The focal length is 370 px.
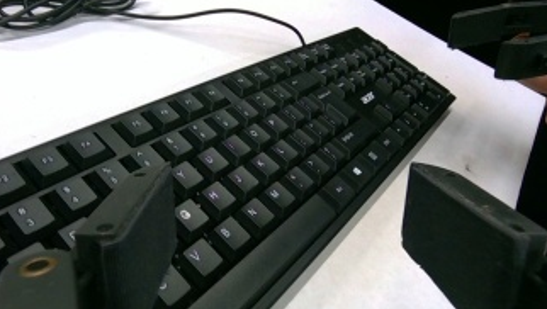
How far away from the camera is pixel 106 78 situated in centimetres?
24.7

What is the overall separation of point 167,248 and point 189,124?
5.05 inches

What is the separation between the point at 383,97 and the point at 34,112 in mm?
258

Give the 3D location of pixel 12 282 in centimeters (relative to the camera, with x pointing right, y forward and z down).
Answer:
(-4.2, 5.7, 2.1)

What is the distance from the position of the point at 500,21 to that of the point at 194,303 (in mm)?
285

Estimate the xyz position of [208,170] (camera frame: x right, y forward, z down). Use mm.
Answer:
(-35, 193, 9)

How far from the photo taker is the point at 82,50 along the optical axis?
0.847 ft

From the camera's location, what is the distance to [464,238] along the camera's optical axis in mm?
79

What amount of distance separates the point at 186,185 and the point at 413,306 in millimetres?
140

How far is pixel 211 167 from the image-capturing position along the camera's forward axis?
0.637 feet

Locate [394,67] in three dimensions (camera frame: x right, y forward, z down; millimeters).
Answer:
(118, 366, -85)

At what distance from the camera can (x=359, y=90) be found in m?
0.31

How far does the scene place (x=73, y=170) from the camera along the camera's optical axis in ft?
0.55

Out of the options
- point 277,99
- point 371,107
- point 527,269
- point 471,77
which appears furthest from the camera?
point 471,77

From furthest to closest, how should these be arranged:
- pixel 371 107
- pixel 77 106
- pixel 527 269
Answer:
pixel 371 107 → pixel 77 106 → pixel 527 269

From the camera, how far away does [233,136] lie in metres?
0.22

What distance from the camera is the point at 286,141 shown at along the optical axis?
0.758 feet

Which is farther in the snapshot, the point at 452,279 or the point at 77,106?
the point at 77,106

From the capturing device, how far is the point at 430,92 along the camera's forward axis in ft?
1.16

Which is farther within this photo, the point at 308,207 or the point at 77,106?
the point at 77,106

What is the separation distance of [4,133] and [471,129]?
1.247 ft

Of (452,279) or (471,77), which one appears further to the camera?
(471,77)

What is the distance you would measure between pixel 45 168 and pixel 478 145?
34.9 centimetres
